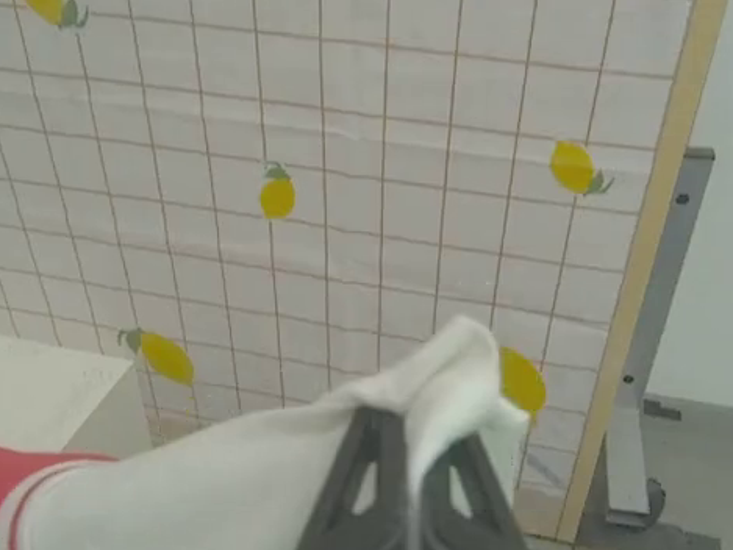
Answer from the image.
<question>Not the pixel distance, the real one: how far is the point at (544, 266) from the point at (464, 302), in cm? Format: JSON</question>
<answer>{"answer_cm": 6.9}</answer>
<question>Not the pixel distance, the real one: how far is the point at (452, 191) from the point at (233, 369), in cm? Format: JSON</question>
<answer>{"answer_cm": 27.7}</answer>
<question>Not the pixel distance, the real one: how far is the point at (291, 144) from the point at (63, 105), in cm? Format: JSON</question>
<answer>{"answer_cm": 18.2}</answer>
